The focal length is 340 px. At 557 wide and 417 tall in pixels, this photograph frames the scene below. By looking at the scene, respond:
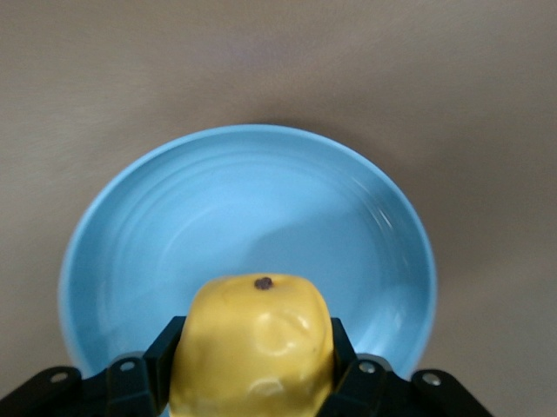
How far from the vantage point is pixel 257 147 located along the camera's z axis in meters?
0.178

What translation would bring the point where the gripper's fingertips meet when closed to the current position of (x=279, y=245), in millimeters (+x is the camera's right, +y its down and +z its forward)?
(10, -39, 33)

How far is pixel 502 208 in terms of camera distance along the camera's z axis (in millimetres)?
210

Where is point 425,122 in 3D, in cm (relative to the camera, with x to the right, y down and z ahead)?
(8.3, -5.0, 19.3)

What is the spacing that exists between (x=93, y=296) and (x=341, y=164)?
0.154 m

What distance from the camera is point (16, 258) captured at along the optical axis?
19.7cm

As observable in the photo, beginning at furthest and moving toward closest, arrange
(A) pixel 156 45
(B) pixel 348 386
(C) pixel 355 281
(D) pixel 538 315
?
1. (D) pixel 538 315
2. (C) pixel 355 281
3. (A) pixel 156 45
4. (B) pixel 348 386

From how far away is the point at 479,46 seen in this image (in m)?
0.185

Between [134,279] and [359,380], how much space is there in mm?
140

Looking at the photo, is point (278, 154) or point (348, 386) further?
point (278, 154)

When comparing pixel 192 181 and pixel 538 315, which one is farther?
pixel 538 315

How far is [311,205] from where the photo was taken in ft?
0.630

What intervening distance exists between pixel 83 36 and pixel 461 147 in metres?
0.216

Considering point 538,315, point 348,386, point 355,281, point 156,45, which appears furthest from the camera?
point 538,315

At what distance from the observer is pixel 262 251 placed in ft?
0.647

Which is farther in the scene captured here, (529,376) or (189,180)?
(529,376)

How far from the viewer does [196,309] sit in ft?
0.423

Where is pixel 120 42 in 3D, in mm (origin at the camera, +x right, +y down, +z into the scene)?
(-83, -87, 173)

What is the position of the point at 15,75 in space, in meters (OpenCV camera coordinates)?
(-0.138, -0.070, 0.174)

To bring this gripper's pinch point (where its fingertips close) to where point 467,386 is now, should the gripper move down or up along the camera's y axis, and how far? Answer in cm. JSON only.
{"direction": "down", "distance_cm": 6.8}

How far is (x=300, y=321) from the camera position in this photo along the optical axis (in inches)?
4.71

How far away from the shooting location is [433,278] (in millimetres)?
196

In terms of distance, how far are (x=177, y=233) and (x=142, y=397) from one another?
0.109 m

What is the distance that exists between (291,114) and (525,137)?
0.464 feet

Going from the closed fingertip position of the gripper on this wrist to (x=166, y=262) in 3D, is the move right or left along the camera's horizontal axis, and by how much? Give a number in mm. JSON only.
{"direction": "left", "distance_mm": 55}

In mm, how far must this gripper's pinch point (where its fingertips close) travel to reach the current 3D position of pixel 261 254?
48

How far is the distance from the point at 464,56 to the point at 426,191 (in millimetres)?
78
